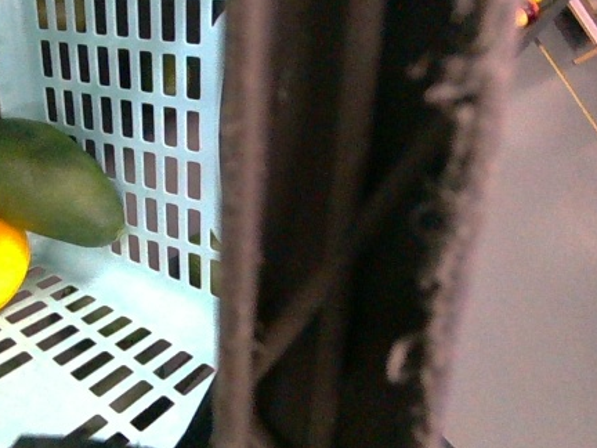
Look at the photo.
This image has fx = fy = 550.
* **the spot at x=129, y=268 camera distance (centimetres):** 32.2
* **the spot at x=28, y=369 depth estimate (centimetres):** 25.9
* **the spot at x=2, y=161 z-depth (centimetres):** 27.0
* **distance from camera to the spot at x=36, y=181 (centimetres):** 27.0
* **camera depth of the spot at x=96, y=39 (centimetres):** 27.4
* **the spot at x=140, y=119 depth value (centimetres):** 28.0
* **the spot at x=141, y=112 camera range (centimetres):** 27.8
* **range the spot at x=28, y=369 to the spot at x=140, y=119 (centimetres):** 13.6
